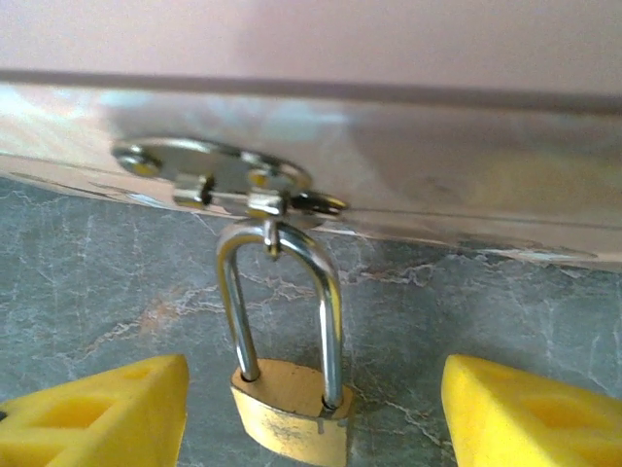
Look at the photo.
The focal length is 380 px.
(1) How far into the scene is the padlock near <290, 417>, counting from the camera?
A: 2.3 centimeters
B: 8.7 centimeters
C: 3.6 centimeters
D: 5.6 centimeters
Solution: B
(2) Measure how much further back the point at <17, 202> is relative to the point at <158, 428>.
A: 7.0 centimeters
B: 14.3 centimeters
Solution: A
(3) Can you tell how far the point at <456, 362> is from the camera?
A: 4.5 centimeters
B: 1.2 centimeters
C: 2.4 centimeters
D: 8.6 centimeters
Solution: D
(4) Of the two, the point at <287, 364> and the point at <217, 133>, which one is farther back?
A: the point at <287, 364>
B: the point at <217, 133>
Solution: A
(5) How far is the point at <41, 252> from me, looking through this camera?
A: 14.1 centimeters
B: 7.0 centimeters
Solution: A
(6) 20 centimeters: is the point at <462, 379> farther than that from the camera?
A: No
B: Yes
Solution: A
